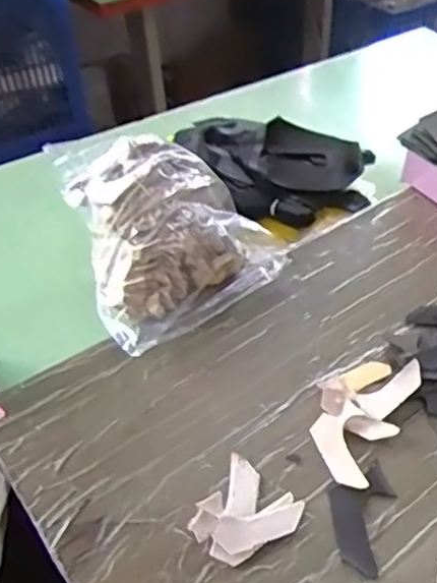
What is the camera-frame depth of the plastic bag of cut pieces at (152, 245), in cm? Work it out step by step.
Opposite edges: (98, 136), (191, 330)
Real size across the line of sight ≈ 27.8 cm
Size in pixels = sqrt((191 - 98)^2 + (330 - 136)^2) = 215 px
Focal length ≈ 620 px
Depth = focal length * real size / size in pixels = 620 * 27.8 / 215 = 80.2 cm
